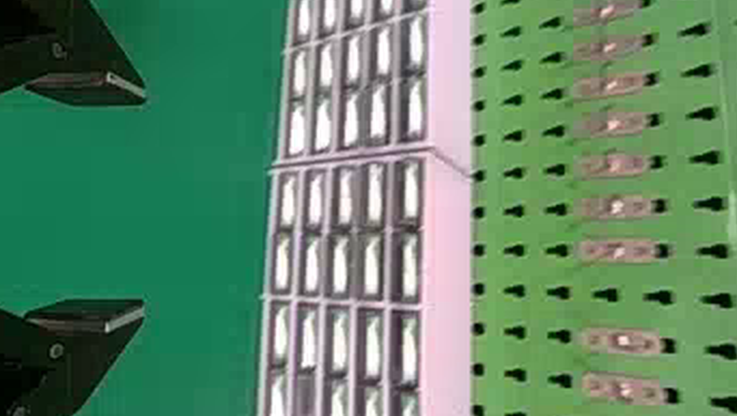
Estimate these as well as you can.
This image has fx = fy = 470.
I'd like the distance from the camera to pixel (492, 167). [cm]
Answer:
62.7 centimeters
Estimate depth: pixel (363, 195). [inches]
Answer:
20.8 inches
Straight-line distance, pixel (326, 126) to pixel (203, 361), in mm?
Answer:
309 millimeters
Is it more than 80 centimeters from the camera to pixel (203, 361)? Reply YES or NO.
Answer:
NO
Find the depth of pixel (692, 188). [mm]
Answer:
516 millimeters
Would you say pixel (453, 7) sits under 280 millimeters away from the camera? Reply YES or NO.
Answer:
NO
